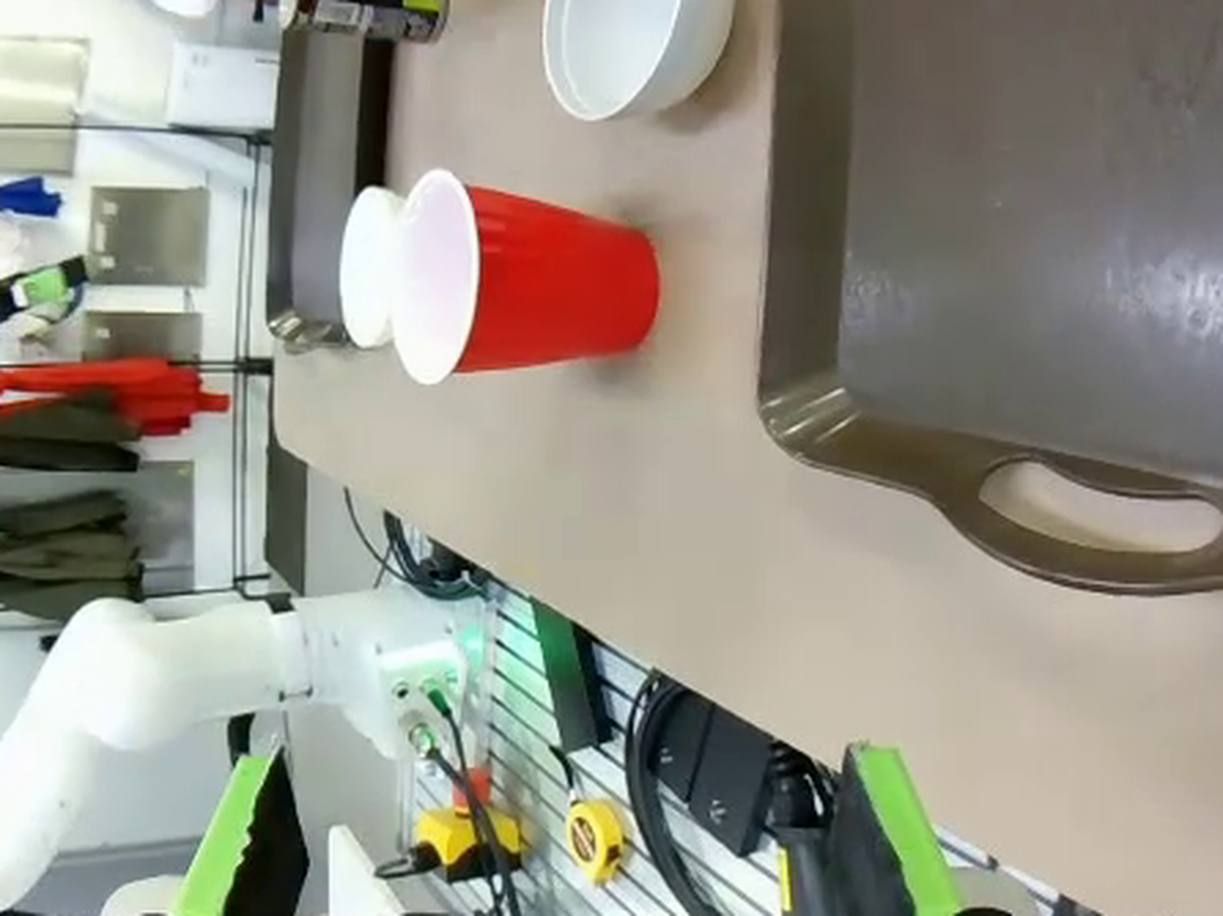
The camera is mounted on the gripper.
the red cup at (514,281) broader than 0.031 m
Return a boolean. true
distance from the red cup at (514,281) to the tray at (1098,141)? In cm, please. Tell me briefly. distance from the red cup at (514,281) to the tray at (1098,141) is roughly 24.2 cm
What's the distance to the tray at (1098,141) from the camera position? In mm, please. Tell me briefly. The tray at (1098,141) appears at a camera distance of 259 mm.
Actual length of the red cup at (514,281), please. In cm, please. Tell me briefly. In real life, the red cup at (514,281) is about 12.5 cm long.
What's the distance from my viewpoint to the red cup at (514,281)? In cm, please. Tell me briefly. The z-distance from the camera to the red cup at (514,281) is 41.7 cm.
